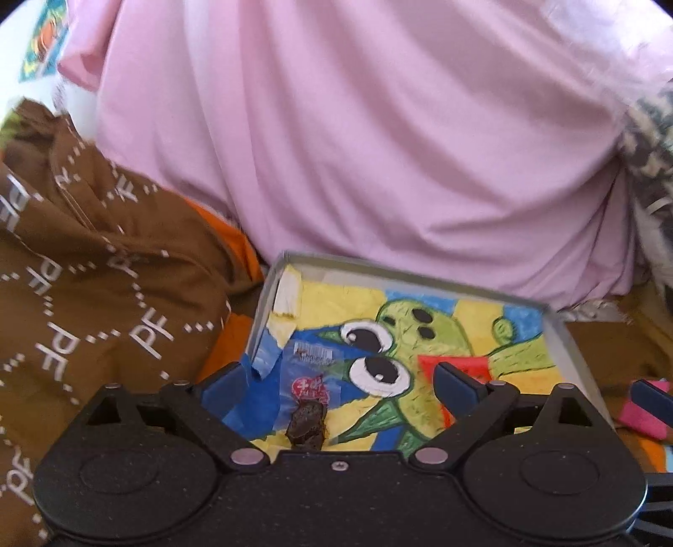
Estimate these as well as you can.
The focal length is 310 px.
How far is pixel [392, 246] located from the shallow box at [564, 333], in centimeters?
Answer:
about 23.9 cm
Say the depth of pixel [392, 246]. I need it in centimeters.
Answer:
about 34.7 cm
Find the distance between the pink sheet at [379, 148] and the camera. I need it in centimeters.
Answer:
about 31.0 cm
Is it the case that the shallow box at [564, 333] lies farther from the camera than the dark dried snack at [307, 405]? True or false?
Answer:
true
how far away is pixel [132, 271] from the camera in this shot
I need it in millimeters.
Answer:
about 183 mm
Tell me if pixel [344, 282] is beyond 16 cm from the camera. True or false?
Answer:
true
